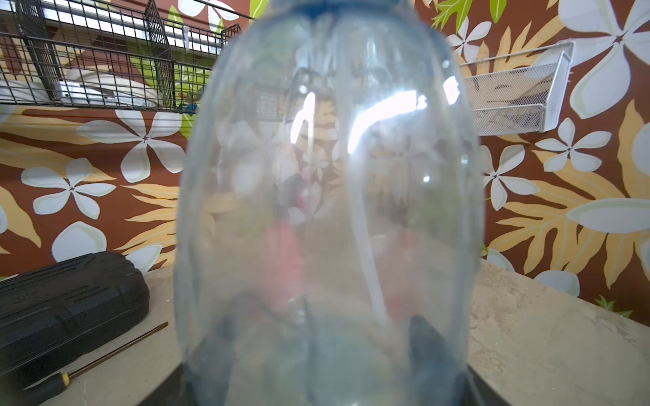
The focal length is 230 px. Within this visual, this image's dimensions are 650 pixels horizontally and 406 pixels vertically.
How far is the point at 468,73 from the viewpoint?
546mm

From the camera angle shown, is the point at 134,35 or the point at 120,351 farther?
the point at 134,35

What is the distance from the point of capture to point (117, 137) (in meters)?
0.382

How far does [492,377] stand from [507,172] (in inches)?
16.60

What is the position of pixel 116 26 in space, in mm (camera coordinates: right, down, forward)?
(-298, -236, 327)

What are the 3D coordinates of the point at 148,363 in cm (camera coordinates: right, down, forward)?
(-21.4, 18.6, 27.7)

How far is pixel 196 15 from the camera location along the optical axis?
0.407 meters

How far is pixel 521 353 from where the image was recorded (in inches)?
12.48

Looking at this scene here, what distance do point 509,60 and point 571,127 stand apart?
0.177m

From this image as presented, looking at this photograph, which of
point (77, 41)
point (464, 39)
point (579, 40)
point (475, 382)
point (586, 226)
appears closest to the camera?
point (475, 382)

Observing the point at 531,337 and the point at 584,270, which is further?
the point at 584,270

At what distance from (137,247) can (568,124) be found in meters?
0.866

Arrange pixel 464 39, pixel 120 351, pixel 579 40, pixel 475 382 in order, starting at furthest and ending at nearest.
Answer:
pixel 464 39
pixel 579 40
pixel 120 351
pixel 475 382

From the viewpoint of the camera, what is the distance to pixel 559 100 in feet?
1.442

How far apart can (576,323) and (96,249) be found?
82.5 cm

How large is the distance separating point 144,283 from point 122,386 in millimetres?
117

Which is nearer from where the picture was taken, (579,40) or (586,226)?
(579,40)

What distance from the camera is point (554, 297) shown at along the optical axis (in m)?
0.426

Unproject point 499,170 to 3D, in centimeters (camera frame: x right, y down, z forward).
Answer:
(41.6, -6.8, 53.8)

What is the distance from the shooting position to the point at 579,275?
0.471m

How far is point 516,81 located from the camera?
18.70 inches

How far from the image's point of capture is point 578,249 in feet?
1.519
